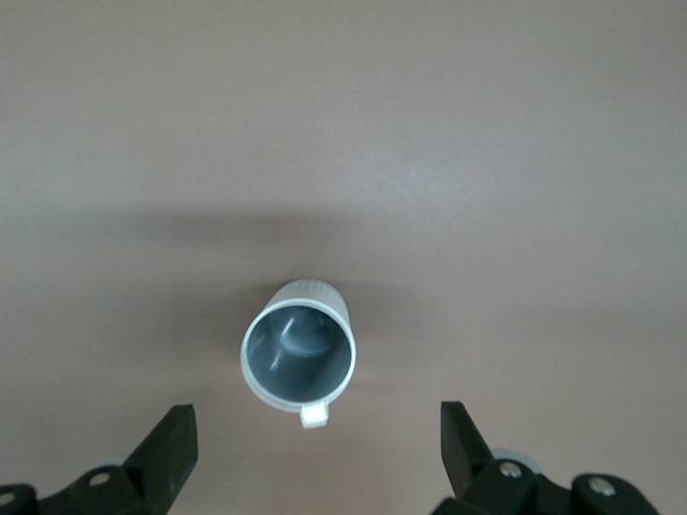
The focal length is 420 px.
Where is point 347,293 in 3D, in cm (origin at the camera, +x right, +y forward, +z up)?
(0.1, 38.5, -3.2)

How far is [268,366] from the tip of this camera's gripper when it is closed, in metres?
0.18

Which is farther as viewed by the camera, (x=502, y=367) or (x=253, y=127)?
(x=502, y=367)

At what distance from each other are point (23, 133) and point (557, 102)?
46.8cm

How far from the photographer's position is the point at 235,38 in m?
0.35

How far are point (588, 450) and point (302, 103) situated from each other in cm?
43.3

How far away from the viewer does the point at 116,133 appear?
0.36m

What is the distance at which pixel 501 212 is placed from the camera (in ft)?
1.23

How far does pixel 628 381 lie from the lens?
0.40 m

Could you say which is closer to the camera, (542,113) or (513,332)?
(542,113)

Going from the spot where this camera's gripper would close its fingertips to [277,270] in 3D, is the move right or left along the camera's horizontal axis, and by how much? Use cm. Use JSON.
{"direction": "left", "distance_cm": 5.2}

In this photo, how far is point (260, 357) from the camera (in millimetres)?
335

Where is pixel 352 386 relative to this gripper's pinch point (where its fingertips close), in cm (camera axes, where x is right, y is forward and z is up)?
(1.7, 23.5, -6.3)

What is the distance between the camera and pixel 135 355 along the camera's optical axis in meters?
0.39

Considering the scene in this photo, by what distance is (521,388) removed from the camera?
1.315 feet

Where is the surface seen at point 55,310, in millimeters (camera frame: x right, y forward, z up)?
(-271, 384, -48)

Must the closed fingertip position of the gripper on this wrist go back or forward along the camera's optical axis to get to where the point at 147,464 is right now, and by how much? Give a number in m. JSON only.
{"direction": "back", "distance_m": 0.050}

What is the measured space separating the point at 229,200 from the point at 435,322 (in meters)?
0.22

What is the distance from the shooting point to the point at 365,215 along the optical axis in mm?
374

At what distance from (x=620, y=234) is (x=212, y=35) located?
15.90 inches

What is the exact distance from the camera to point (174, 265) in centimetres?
37.9

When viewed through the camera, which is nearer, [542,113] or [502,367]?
[542,113]

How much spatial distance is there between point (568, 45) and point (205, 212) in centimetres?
34.8

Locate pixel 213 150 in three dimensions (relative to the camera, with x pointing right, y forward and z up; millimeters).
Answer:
(-117, 364, 95)

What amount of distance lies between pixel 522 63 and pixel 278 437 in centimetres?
41.0
